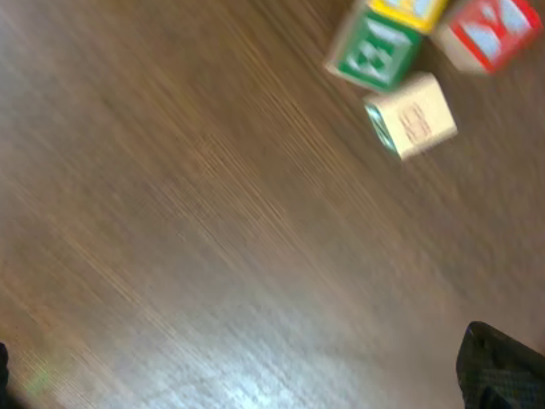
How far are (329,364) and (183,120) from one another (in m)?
0.193

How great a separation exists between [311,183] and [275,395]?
0.524 feet

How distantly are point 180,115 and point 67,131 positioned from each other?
0.226 ft

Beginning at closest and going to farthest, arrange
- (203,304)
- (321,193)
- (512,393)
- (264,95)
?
(512,393), (264,95), (321,193), (203,304)

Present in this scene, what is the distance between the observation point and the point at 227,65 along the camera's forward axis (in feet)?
0.782

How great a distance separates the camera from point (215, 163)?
0.256 m

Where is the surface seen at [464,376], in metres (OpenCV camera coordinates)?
(0.037, 0.034, 0.089)

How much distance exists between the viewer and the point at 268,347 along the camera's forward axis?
30.0 centimetres

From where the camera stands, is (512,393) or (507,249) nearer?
(512,393)

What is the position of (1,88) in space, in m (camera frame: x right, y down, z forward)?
(-0.157, -0.068, 0.234)

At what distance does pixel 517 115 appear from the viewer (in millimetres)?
258

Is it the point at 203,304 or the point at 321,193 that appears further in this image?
the point at 203,304

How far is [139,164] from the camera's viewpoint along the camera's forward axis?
0.253 metres

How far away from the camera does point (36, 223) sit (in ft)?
0.857

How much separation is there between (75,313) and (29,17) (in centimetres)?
18.9

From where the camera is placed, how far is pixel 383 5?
0.206 m

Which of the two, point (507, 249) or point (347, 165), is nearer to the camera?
point (347, 165)

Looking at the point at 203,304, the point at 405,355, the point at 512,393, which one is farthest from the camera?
the point at 405,355

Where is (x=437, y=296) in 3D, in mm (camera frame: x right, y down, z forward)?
(105, 59, 293)

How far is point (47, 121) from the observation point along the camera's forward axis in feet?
0.792

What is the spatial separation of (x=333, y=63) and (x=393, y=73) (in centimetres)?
2.9

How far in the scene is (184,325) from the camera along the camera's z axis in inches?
11.45

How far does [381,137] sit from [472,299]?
0.128 m
